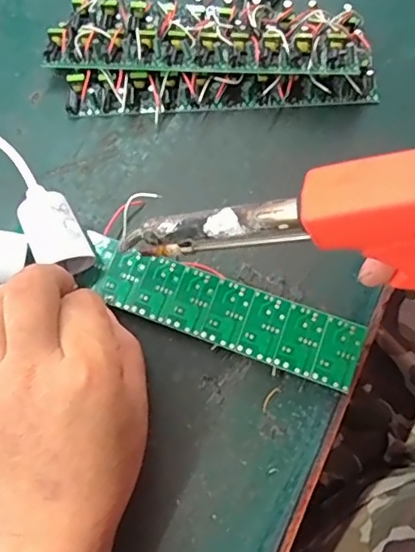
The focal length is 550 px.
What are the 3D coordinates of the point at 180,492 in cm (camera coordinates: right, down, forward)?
(-1.4, 11.1, 29.3)

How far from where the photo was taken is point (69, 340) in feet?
0.795

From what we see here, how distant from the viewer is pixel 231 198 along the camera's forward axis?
0.344 m

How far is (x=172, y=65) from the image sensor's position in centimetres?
34.8

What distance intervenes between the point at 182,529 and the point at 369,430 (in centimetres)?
20.0

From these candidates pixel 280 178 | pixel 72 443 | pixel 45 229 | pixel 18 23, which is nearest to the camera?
pixel 72 443

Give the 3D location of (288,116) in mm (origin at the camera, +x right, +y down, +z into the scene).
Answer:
(53, -106, 359)

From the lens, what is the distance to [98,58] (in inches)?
13.92

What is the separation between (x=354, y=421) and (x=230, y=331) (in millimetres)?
188

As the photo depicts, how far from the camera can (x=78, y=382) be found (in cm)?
23.2

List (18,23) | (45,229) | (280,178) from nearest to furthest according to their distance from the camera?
(45,229) < (280,178) < (18,23)

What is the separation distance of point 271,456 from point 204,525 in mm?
48

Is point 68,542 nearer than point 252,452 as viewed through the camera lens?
Yes

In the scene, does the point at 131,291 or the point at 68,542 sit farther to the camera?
the point at 131,291

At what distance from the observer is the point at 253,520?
0.949 ft

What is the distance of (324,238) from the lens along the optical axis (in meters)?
0.219

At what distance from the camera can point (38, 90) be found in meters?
0.368

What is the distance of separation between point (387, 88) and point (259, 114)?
0.288 feet

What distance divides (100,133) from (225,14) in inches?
4.71

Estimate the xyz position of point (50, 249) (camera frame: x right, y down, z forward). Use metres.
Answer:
(-0.085, -0.014, 0.295)

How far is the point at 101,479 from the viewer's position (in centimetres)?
24.1

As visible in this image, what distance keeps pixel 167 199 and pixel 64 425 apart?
0.160 m

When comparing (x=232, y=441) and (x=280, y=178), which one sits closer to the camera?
(x=232, y=441)
